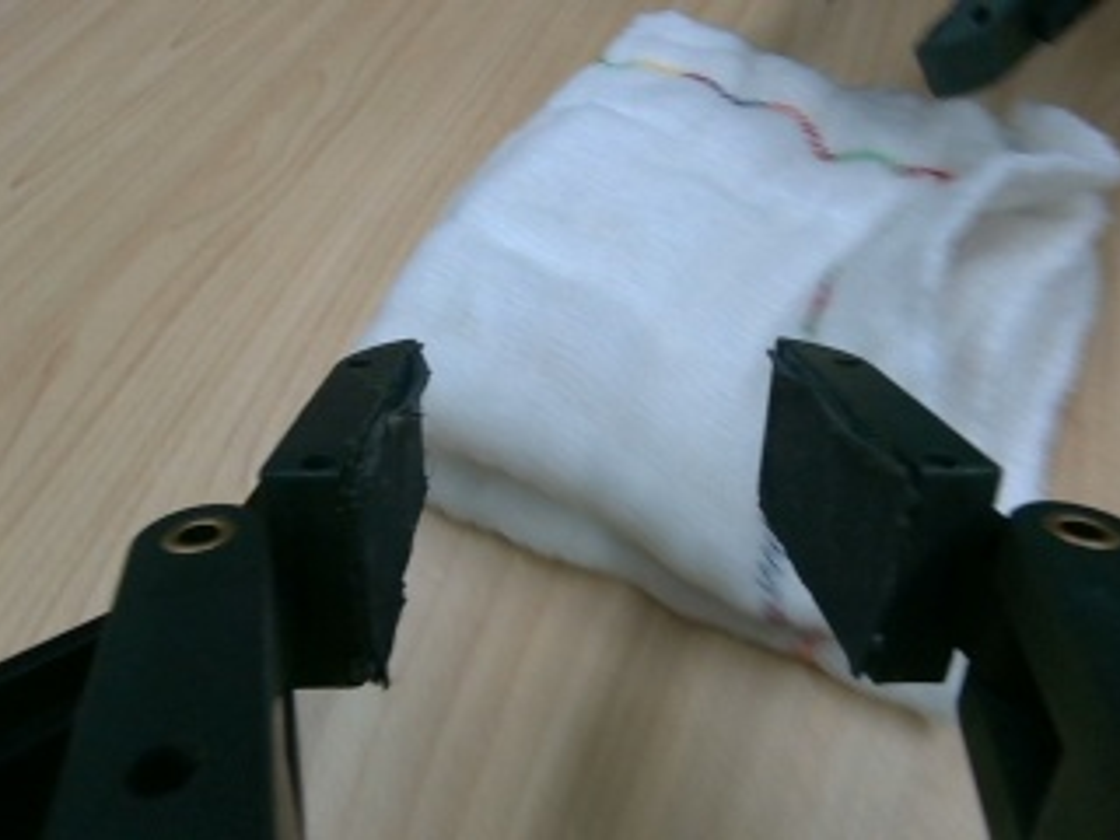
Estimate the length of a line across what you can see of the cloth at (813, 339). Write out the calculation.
Real span ~ 13.7 cm
Opposite edges: (458, 201), (1051, 432)
Span in the image = sqrt((1051 - 458)**2 + (432 - 201)**2) = 636 px
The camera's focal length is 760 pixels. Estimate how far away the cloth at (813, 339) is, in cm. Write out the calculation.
Depth = focal length * real span / span in the image = 760 * 13.7 / 636 = 16.4 cm
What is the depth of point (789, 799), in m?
0.13
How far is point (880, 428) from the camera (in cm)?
8.1
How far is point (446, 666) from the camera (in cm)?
15.0
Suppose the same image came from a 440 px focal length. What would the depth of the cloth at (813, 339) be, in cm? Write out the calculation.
Depth = focal length * real span / span in the image = 440 * 13.7 / 636 = 9.5 cm
